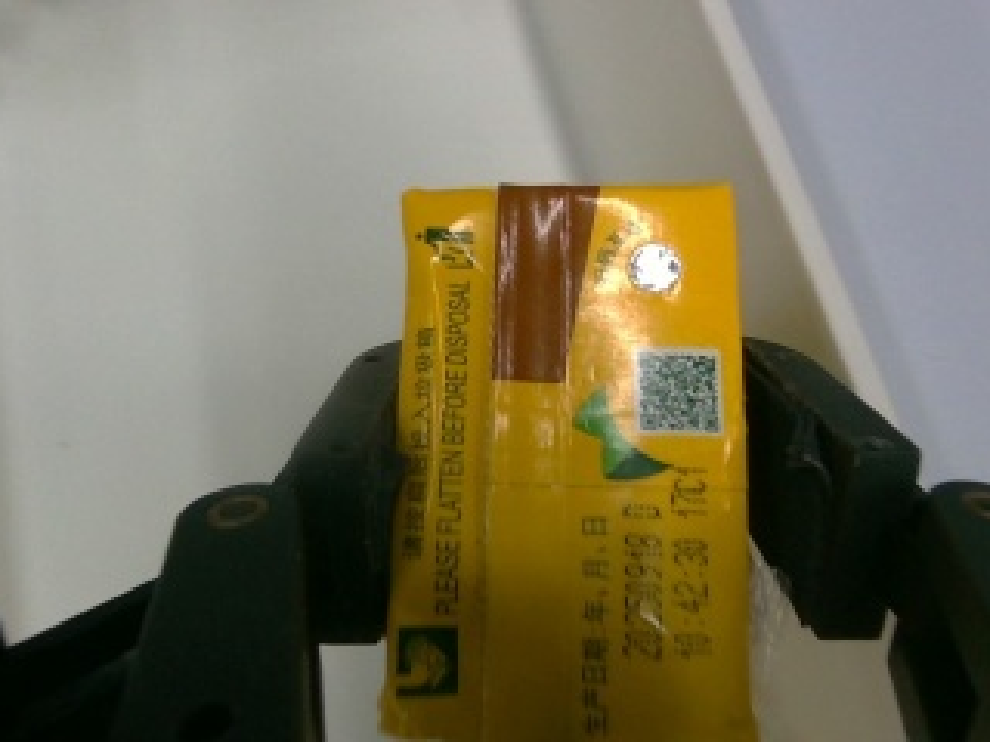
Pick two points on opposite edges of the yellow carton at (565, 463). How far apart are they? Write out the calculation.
Physical span ≈ 3.7 cm
Endpoints: (413, 463), (744, 463)
Span in the image = 744 − 413 = 331 px
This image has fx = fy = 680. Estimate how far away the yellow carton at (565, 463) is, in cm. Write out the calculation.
Distance from the camera = focal length × physical span / span in the image = 680 × 3.7 / 331 = 7.6 cm
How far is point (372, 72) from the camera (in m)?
0.206
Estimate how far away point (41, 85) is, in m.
0.204
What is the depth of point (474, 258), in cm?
8.0
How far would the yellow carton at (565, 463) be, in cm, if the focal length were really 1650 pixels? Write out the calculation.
Distance from the camera = focal length × physical span / span in the image = 1650 × 3.7 / 331 = 18.4 cm
